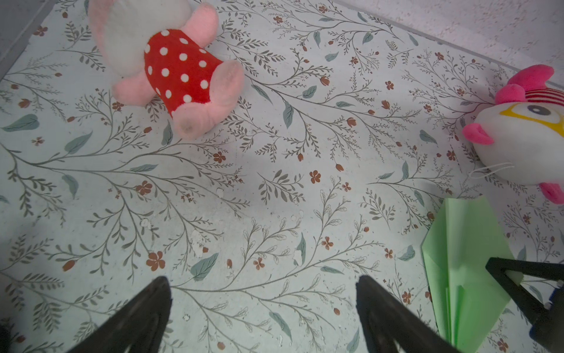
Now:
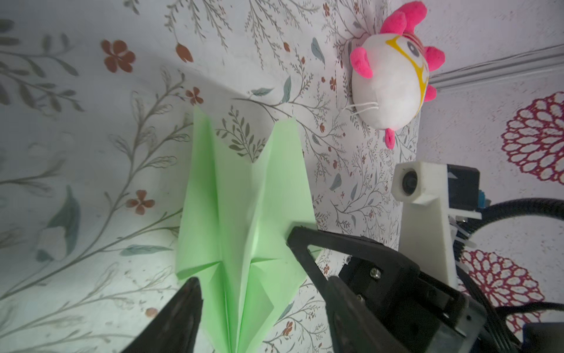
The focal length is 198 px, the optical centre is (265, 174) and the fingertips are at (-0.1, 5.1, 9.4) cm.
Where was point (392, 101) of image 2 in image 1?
[529, 159]
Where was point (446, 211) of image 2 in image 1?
out of view
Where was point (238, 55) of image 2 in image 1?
[367, 159]
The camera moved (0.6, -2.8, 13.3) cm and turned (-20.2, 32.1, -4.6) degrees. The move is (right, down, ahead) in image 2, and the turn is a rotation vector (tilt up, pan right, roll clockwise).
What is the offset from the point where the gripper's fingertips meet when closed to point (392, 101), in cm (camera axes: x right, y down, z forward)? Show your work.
In image 1: (529, 159)
Lens distortion: small
Corrected for the turn = (529, 159) rotated by (20.2, -32.1, 4.6) degrees = (350, 114)
Parallax in x = 350 - 392 = -42 px
Pixels from centre = 350 - 265 = 85 px
Depth = (focal length * move right - pixels from centre * move ahead) / parallax = (198 * 0.6 - 85 * 13.3) / (-42) = (118.8 - 1130.5) / (-42) = -1011.7 / (-42) = 24.1 cm
Right of the camera: about 15.6 cm
Down from the camera: about -8.4 cm
From the fingertips = (right, down, depth) - fingertips = (15.6, -8.4, 24.1) - (-0.1, 5.1, 9.4) = (15.7, -13.5, 14.7) cm
Between the fingers? no
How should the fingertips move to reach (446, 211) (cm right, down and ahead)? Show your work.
In image 1: out of view, so can't triangulate
Depth: about 14.0 cm
Right of the camera: about 12.9 cm
Down from the camera: about 2.5 cm
From the fingertips = (right, down, depth) - fingertips = (12.9, 2.5, 14.0) - (-0.1, 5.1, 9.4) = (13.0, -2.6, 4.6) cm
Between the fingers? no
